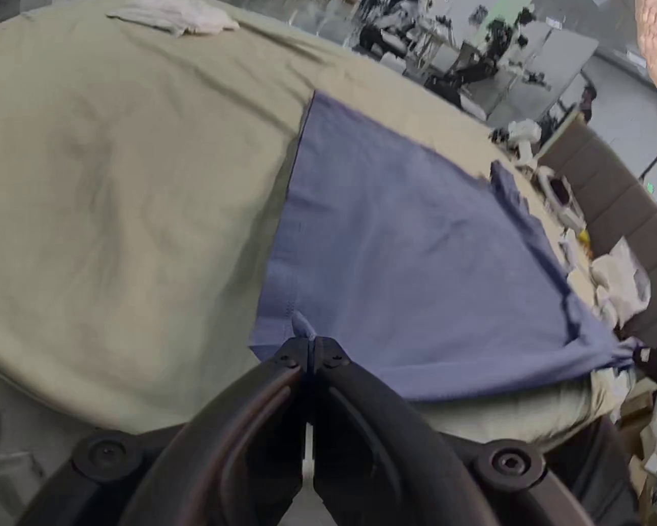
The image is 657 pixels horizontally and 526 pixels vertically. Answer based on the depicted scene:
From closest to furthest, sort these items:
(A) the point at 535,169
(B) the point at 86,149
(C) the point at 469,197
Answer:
(B) the point at 86,149, (C) the point at 469,197, (A) the point at 535,169

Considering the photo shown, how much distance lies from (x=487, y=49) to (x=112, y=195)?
10.497ft

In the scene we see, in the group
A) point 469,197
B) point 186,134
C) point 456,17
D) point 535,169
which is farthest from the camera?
point 456,17

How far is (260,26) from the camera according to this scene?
2.043 feet

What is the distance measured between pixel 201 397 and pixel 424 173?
1.427 ft

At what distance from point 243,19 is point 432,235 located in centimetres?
81.7

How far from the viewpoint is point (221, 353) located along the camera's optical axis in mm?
179

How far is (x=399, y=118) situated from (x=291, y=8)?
4770 millimetres

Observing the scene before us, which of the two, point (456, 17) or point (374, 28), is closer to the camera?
point (374, 28)

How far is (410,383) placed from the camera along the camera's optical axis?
0.222m

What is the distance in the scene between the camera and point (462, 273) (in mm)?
344

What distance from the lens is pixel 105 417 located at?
4.80 inches

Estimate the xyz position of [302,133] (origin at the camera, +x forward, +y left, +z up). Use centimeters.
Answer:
(35.1, 3.4, 16.9)

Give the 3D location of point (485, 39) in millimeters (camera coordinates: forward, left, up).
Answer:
(1981, -1624, 2135)

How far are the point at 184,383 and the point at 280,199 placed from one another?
18.8 centimetres

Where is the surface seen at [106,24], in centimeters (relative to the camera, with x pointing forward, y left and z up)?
(32.3, 46.0, 47.0)

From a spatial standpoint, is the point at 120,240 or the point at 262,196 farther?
the point at 262,196

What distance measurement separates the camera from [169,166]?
23.4 cm

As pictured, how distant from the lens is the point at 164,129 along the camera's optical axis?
255 millimetres

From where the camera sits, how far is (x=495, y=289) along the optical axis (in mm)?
359

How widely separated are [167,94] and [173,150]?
0.120 m

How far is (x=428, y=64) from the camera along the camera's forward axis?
3.401 m

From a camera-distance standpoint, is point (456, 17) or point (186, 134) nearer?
point (186, 134)
